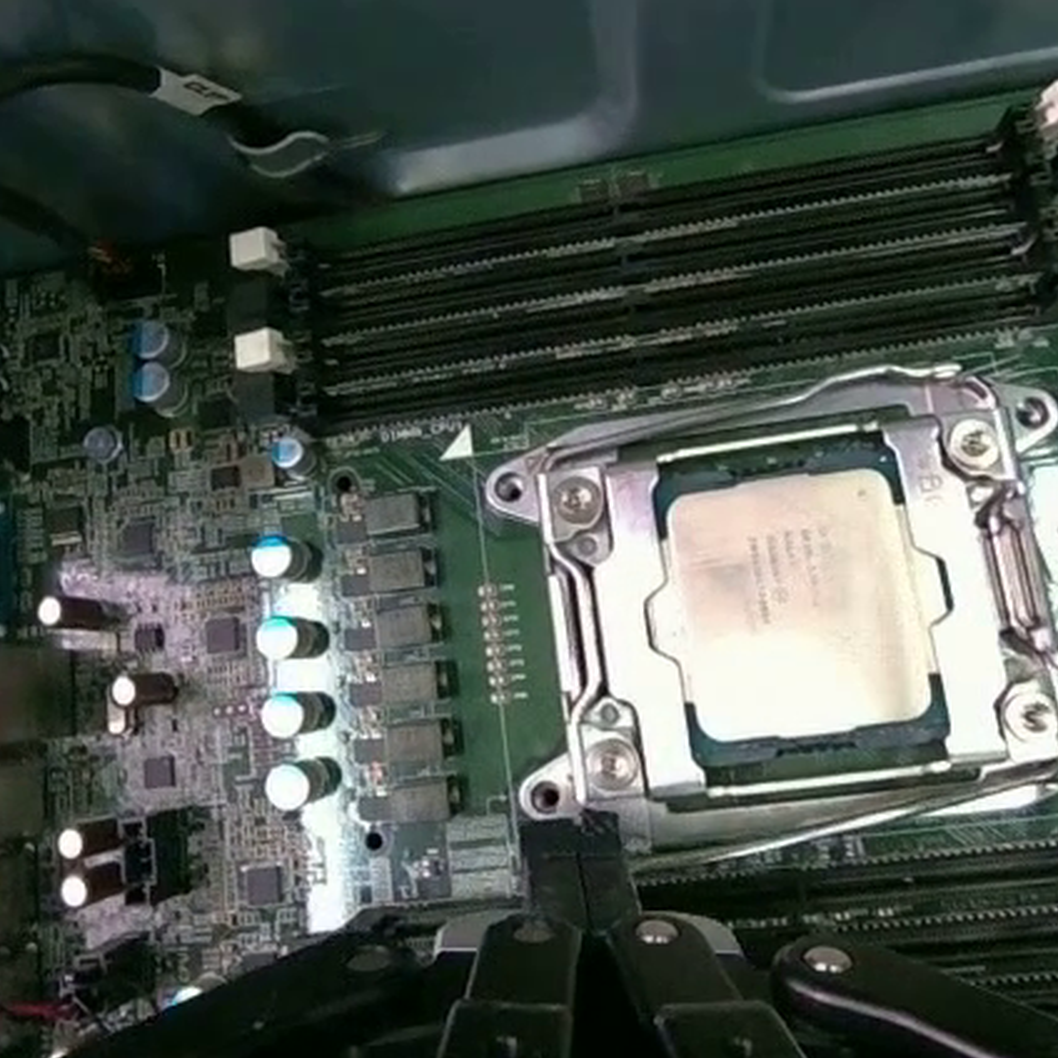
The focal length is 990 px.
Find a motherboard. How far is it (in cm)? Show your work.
Pixel: (807, 502)
Edge pixels: (599, 168), (673, 893)
Apparent size = √((673 - 599)² + (893 - 168)²) = 729 px
Physical size ≈ 13.5 cm
Depth = focal length × physical size / apparent size = 990 × 13.5 / 729 = 18.3 cm
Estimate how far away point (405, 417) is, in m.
0.190
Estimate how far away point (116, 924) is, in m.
0.180
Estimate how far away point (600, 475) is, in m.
0.179
